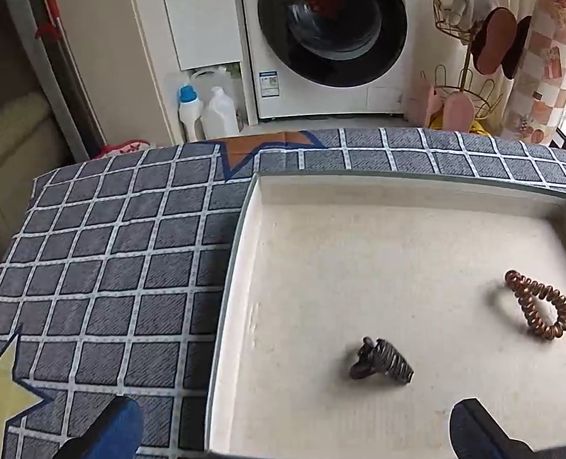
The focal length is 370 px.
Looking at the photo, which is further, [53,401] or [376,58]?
[376,58]

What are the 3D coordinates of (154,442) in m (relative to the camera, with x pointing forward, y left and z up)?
(0.185, 0.080, -0.125)

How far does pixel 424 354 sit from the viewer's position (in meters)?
0.207

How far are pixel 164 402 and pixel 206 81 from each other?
1303 millimetres

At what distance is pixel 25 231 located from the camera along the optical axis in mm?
330

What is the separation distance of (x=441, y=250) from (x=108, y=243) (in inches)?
11.02

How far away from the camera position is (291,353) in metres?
0.218

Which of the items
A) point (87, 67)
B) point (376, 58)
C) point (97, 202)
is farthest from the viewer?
point (376, 58)

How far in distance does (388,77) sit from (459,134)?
1.058 m

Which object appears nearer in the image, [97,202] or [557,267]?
[557,267]

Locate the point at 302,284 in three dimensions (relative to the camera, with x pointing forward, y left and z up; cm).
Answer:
(25.2, -1.4, -3.8)

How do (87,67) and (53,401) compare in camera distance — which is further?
(87,67)

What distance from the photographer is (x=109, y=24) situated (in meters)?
0.814

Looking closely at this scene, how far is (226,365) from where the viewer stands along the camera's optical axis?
0.200 m

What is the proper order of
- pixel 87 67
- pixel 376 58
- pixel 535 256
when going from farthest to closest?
pixel 376 58
pixel 87 67
pixel 535 256

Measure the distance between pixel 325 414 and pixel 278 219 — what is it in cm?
15.9

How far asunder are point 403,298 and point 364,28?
3.405ft

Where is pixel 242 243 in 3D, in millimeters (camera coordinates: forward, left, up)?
(254, 28, -9)

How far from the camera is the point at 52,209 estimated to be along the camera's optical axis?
0.351 metres

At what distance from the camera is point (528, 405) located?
0.568 feet

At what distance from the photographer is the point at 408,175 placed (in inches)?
11.02

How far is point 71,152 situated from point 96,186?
1.077m

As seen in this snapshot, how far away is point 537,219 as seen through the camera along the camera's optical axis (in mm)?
282
